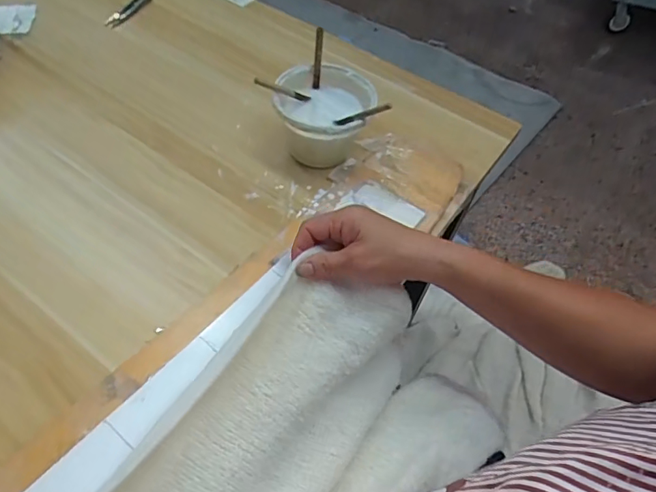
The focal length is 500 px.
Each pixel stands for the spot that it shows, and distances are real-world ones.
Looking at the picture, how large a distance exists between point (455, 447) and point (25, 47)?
2.336ft

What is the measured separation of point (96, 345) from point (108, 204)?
16.1cm

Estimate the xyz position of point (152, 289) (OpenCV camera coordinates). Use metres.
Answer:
(-0.165, 0.041, 0.461)

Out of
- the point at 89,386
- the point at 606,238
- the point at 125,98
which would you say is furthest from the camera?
the point at 606,238

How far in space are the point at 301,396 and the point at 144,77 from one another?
1.515 feet

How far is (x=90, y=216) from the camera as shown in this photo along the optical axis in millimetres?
500

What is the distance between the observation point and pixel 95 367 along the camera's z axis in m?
0.406

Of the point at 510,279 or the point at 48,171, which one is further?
the point at 48,171

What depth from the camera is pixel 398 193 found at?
0.566 meters

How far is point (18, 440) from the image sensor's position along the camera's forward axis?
365 mm

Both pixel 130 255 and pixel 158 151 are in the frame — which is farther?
pixel 158 151

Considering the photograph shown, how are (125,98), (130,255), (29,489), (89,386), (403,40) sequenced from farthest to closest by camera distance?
(403,40)
(125,98)
(130,255)
(89,386)
(29,489)

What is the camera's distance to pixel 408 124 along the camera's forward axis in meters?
0.638

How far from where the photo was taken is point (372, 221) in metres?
0.437

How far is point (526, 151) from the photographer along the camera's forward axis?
169.7cm

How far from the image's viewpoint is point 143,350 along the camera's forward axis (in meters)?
0.419

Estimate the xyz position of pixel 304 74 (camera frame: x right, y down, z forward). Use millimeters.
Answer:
(-26, -189, 557)

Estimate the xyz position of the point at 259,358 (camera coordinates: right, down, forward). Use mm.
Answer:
(-58, 95, 415)

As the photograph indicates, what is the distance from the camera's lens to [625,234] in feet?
5.110

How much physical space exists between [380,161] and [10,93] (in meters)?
0.454

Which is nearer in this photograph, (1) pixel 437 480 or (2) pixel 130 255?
(1) pixel 437 480

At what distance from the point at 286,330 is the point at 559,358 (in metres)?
0.241

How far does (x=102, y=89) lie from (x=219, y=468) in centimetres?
47.9
